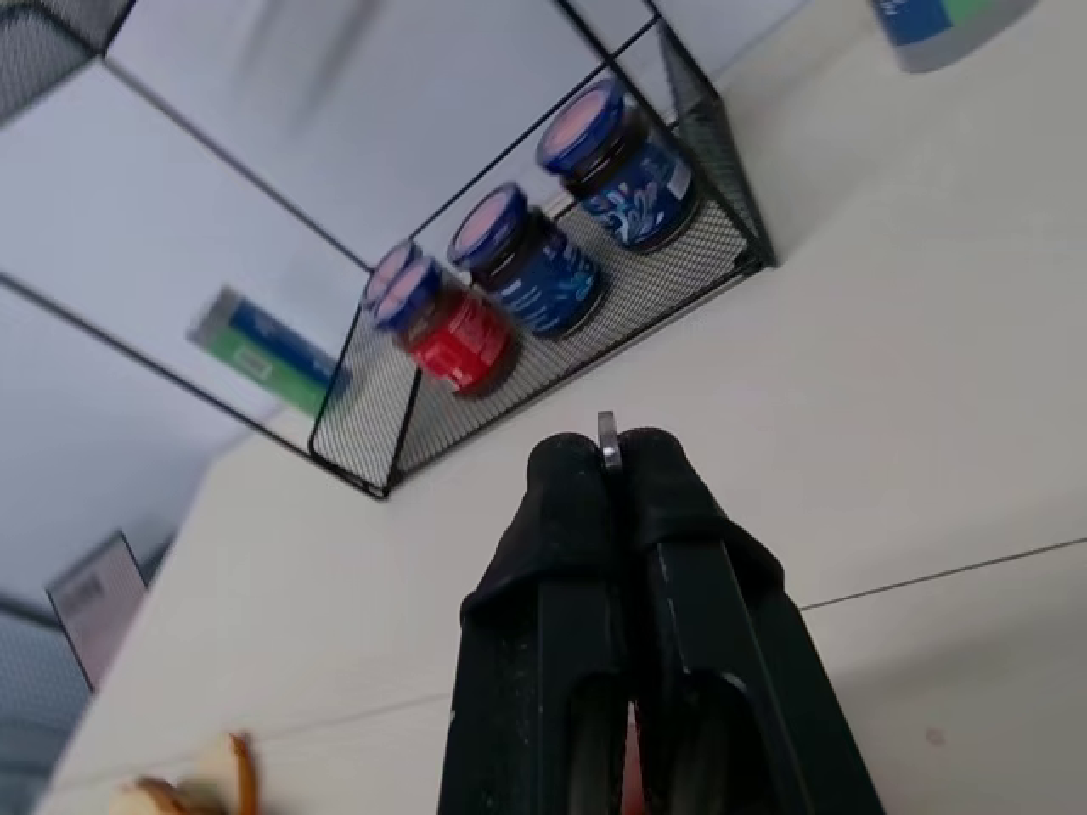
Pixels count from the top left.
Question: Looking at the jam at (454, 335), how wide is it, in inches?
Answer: About 2.2 inches across.

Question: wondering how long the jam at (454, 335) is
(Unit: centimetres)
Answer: I'd say 9.1 centimetres.

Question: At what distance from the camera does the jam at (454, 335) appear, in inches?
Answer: I'd estimate 15.8 inches.

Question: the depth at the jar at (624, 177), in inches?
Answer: Roughly 13.7 inches from the viewpoint.

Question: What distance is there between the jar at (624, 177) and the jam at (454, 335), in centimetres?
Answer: About 13.3 centimetres apart.

